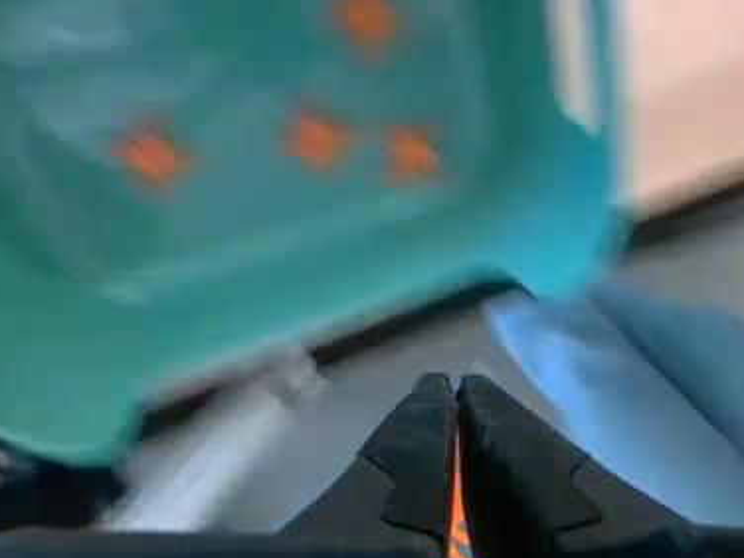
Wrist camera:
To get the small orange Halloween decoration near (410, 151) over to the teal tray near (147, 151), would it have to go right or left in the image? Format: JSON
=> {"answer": "left"}
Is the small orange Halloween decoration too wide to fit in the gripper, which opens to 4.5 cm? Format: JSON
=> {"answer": false}
